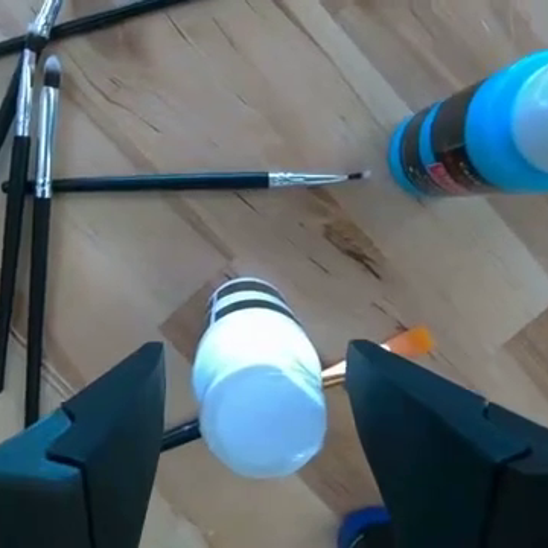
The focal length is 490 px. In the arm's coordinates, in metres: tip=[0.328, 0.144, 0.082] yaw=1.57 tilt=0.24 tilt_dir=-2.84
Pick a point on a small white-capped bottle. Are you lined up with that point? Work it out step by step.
Small white-capped bottle: pixel (251, 387)
Spot straight below the gripper: (266, 357)
Gap right in the image ≈ -0.003 m
Gap up in the image ≈ -0.004 m
Image right, in the arm's axes = (cos(yaw), sin(yaw)) = (cos(1.57), sin(1.57)) = (0.001, 1.000)
Image up, in the arm's axes = (-sin(yaw), cos(yaw)) = (-1.000, 0.001)
Move = gap right × image right + gap up × image up = -0.003 × (0.001, 1.000) + (-0.004) × (-1.000, 0.001) = (0.004, -0.003) m
Target = tip + move = (0.328, 0.144) + (0.004, -0.003) = (0.332, 0.141) m
Length of the move = √(0.004² + (-0.003)²) = 0.005 m
Lined up (within 0.02 m)? 0.005 < 0.02, so yes
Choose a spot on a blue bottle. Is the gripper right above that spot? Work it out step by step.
Blue bottle: pixel (483, 137)
Spot straight below the gripper: (266, 357)
Gap right in the image ≈ 0.055 m
Gap up in the image ≈ 0.051 m
Image right, in the arm's axes = (cos(yaw), sin(yaw)) = (cos(1.57), sin(1.57)) = (0.001, 1.000)
Image up, in the arm's axes = (-sin(yaw), cos(yaw)) = (-1.000, 0.001)
Move = gap right × image right + gap up × image up = 0.055 × (0.001, 1.000) + 0.051 × (-1.000, 0.001) = (-0.051, 0.055) m
Target = tip + move = (0.328, 0.144) + (-0.051, 0.055) = (0.277, 0.199) m
Length of the move = √((-0.051)² + 0.055²) = 0.075 m
Lined up (within 0.02 m)? 0.075 ≥ 0.02, so no
